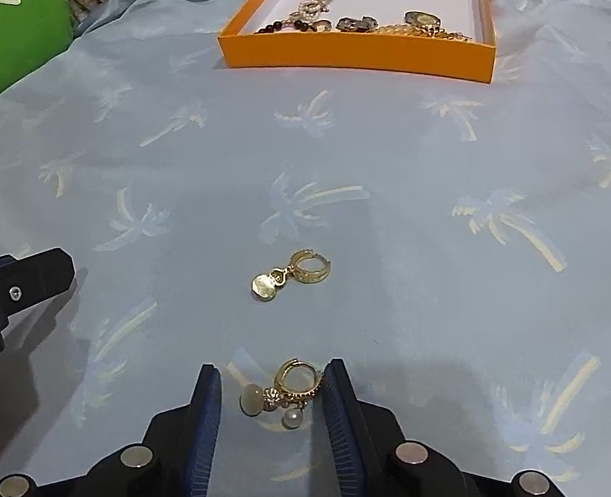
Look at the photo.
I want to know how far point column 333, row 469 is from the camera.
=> I'd say 106 millimetres.
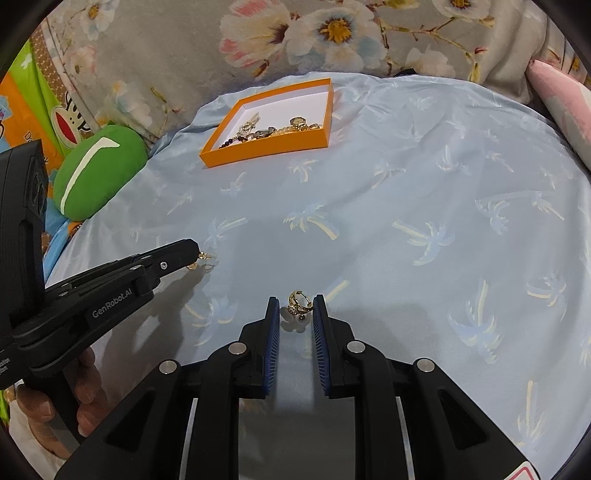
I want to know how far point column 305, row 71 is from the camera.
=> I'd say 412 millimetres.
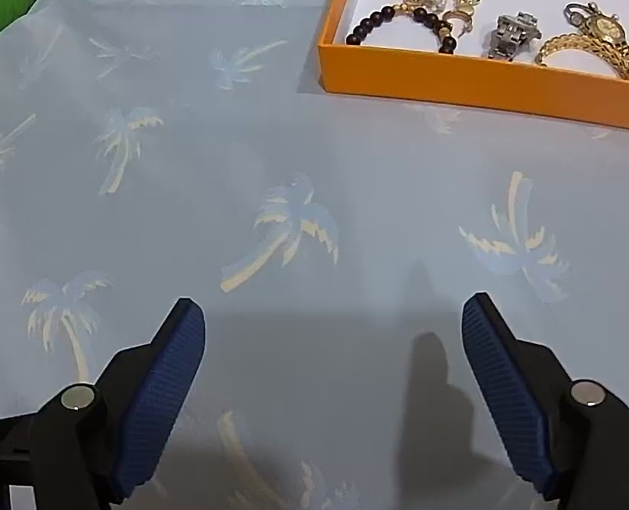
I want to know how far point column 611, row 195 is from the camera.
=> I'd say 164 millimetres.
